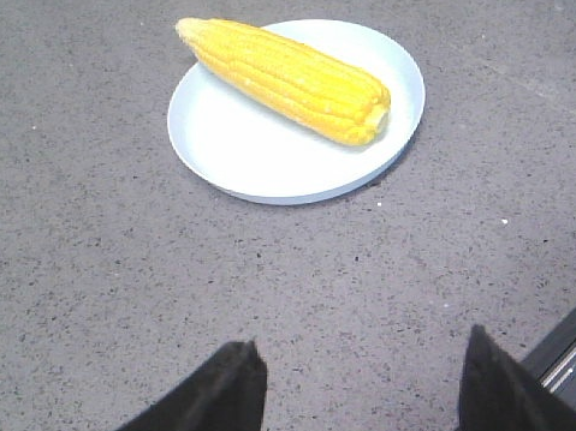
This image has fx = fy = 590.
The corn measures 4.7 cm across.
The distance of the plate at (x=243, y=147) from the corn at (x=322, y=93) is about 7.4 cm.
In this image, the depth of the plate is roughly 41.9 cm.
